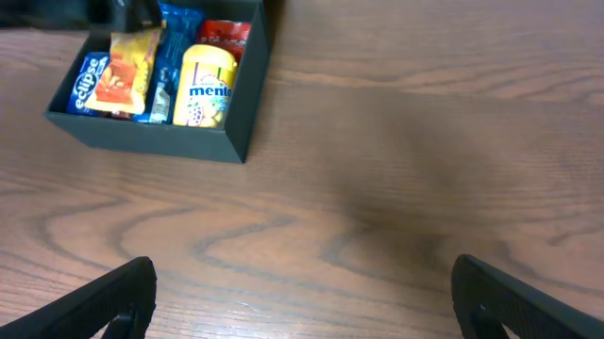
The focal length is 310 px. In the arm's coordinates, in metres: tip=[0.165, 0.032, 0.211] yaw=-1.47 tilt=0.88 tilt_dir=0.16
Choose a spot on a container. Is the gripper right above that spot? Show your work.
Container: at (155, 141)
Spot straight below the gripper: (315, 303)
Gap right in the picture ≈ -0.170 m
Gap up in the picture ≈ 0.159 m
Picture right, in the arm's axes = (cos(yaw), sin(yaw)) = (cos(-1.47), sin(-1.47)) = (0.101, -0.995)
Picture up, in the arm's axes = (-sin(yaw), cos(yaw)) = (0.995, 0.101)
Move = gap right · picture right + gap up · picture up = -0.170 · (0.101, -0.995) + 0.159 · (0.995, 0.101) = (0.141, 0.185) m
Target = tip + move = (0.165, 0.032) + (0.141, 0.185) = (0.306, 0.217) m
Distance to move = √(0.141² + 0.185²) = 0.233 m
Lined up (within 0.02 m)? 0.233 ≥ 0.02, so no
